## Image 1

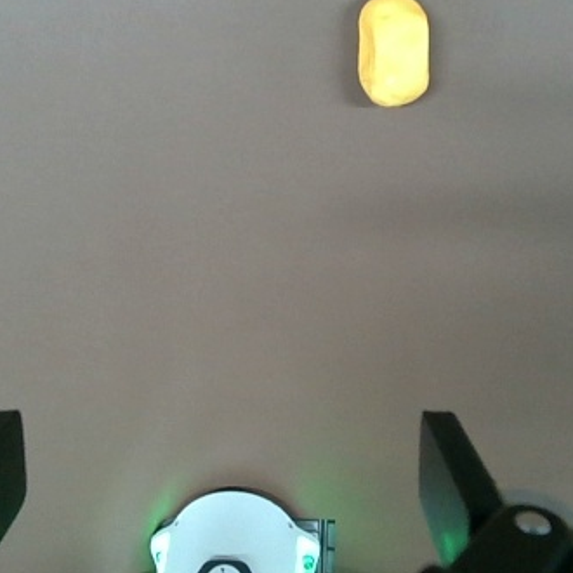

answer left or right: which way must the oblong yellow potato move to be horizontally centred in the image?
left
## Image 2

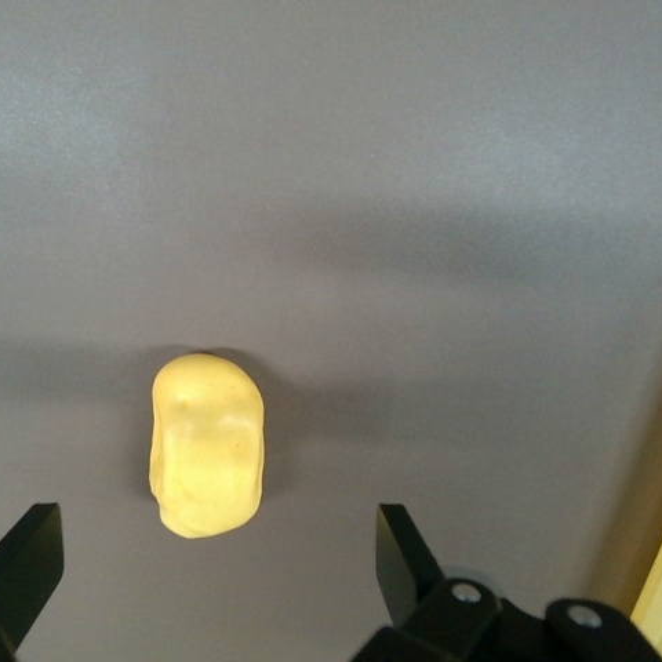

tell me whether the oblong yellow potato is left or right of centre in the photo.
left
